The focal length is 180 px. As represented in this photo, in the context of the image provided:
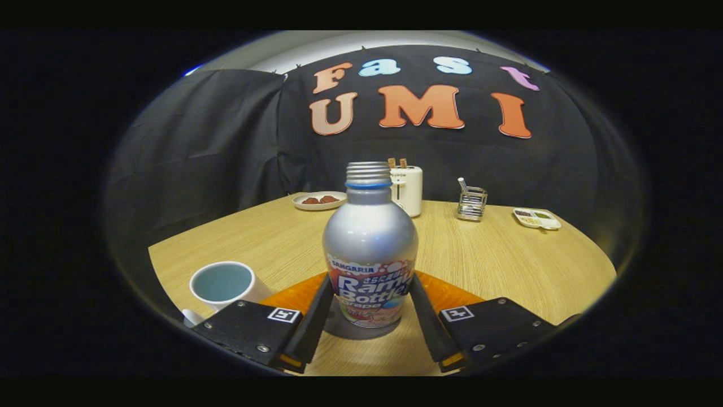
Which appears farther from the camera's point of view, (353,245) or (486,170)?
(486,170)

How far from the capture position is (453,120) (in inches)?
24.42

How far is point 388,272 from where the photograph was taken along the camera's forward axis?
0.107m

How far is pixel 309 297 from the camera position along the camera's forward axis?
4.03 inches

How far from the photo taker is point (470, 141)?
2.030 feet

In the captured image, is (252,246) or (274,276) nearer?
(274,276)

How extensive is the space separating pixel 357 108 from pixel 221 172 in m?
0.886

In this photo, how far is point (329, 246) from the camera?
11.3 centimetres

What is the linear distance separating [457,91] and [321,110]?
0.724m

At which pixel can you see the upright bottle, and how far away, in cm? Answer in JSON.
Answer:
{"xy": [370, 243], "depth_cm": 10.1}

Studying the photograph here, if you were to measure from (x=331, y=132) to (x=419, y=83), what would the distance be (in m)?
0.542

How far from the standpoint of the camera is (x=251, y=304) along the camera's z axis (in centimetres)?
7.2

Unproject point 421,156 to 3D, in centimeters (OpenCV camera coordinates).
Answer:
(23.6, -24.9, 73.4)

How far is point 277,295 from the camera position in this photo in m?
0.097

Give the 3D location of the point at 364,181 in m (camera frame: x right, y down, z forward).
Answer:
(-0.001, -0.017, 0.107)

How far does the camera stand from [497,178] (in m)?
0.610

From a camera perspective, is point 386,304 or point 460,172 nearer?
point 386,304

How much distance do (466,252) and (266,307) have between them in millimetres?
355
